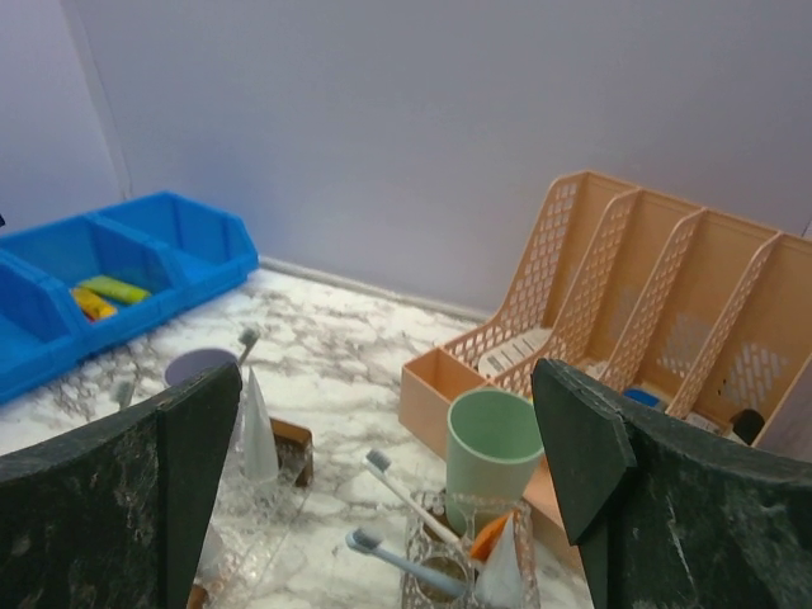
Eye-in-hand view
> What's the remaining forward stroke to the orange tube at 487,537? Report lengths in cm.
approximately 0.9 cm
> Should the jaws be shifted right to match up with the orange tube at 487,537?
yes
